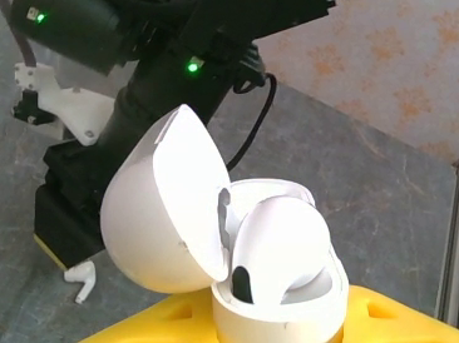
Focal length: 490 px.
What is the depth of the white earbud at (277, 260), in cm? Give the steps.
True size ~ 1.7 cm
Opposite edges: (264, 305), (296, 198)
Size in the image = sqrt((296 - 264)**2 + (305 - 198)**2) = 112 px
Distance = focal length * true size / size in the image = 490 * 1.7 / 112 = 7.4 cm
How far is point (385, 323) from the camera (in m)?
0.073
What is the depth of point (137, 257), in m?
0.072
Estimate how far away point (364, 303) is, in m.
0.079
